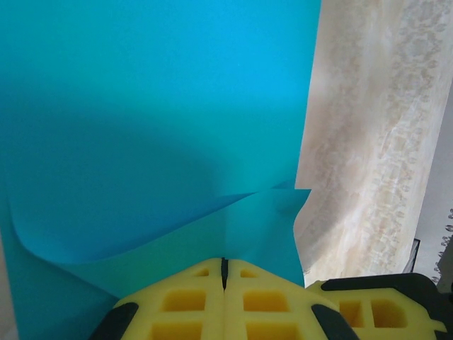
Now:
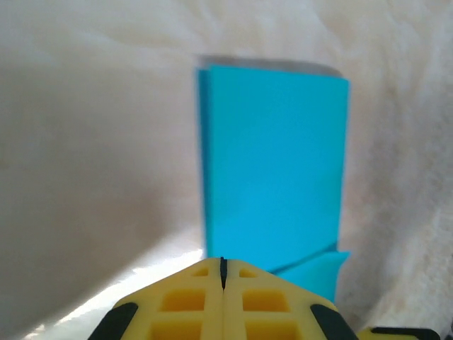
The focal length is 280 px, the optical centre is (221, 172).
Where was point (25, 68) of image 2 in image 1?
out of view
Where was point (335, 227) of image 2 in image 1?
[293, 177]
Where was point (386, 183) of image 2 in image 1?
[357, 129]
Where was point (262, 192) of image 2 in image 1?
[163, 80]
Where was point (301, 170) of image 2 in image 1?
[244, 62]
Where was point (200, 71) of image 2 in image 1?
out of view
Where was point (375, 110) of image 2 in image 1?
[356, 14]
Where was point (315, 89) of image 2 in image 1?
out of view
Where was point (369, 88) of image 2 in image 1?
out of view
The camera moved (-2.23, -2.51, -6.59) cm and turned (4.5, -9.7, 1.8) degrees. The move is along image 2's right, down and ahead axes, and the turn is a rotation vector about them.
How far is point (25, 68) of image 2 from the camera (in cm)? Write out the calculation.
Match in image 1: out of view, so can't triangulate
Depth: about 7.3 cm
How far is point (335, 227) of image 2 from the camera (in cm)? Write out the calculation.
Match in image 1: (293, 177)
Lens distortion: small
Without the rotation = (293, 177) rotated by (-4.5, 9.7, -1.8) degrees = (347, 197)
Shift in y = 197 - 227 = -30 px
Pixels from centre = 197 - 172 = 25 px
Depth = (focal length * move down - pixels from centre * move ahead) / shift = (280 * (-2.51) - 25 * (-6.59)) / (-30) = (-702.8 - (-164.75)) / (-30) = -538.05 / (-30) = 17.9 cm
